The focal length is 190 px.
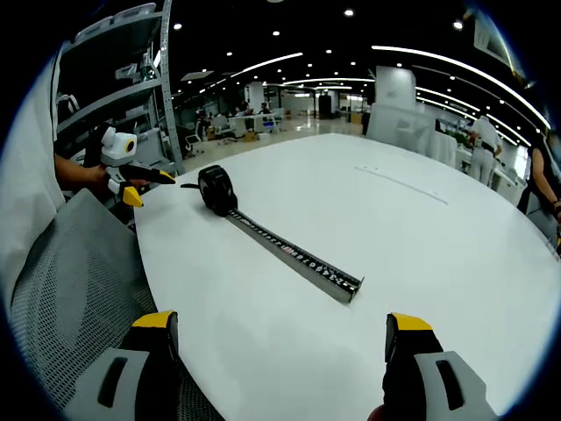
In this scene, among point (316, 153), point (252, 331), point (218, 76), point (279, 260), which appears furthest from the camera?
point (218, 76)

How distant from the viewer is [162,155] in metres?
1.065

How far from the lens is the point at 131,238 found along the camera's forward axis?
298 mm

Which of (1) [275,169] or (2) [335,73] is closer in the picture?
(1) [275,169]

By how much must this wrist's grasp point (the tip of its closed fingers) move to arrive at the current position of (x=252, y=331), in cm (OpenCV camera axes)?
(-3.4, 4.6, 3.4)

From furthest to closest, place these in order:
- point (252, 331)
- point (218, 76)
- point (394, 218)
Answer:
1. point (218, 76)
2. point (394, 218)
3. point (252, 331)

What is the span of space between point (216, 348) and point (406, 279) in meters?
0.234

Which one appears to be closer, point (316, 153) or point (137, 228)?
point (137, 228)

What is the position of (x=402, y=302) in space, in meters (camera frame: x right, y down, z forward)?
(0.139, 0.093, 0.169)

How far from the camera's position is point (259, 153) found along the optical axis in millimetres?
682

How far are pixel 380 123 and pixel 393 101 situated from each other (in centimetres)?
413.9

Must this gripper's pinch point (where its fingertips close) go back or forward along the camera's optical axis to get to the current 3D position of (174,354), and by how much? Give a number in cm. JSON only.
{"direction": "back", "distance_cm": 6.0}

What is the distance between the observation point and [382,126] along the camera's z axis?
0.978m

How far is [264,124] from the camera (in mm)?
4488

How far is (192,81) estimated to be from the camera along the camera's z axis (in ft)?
13.211

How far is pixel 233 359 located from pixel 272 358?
37 mm

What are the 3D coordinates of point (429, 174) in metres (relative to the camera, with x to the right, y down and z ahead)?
(0.511, -0.170, 0.486)

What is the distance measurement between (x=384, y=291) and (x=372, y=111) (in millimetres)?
1253

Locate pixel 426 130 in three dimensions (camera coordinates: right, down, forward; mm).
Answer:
(884, -570, 783)

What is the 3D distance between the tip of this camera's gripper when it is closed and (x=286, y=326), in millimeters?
57

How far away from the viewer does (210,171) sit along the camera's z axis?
312 millimetres

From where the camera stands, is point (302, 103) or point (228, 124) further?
point (302, 103)

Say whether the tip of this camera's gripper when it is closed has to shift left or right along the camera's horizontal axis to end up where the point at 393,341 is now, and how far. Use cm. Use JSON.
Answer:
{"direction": "right", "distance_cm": 5.5}

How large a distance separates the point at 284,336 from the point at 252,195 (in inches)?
11.59

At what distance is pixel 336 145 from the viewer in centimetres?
73.6

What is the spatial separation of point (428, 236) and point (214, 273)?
345mm

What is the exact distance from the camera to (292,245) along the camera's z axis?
0.246 m
